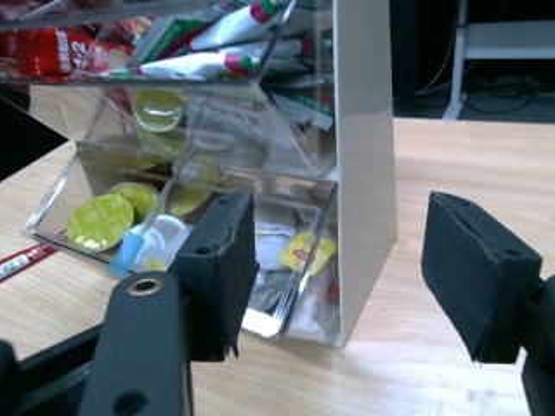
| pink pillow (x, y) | not visible |
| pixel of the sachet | <16, 264> |
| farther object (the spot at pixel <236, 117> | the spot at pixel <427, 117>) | the spot at pixel <427, 117> |
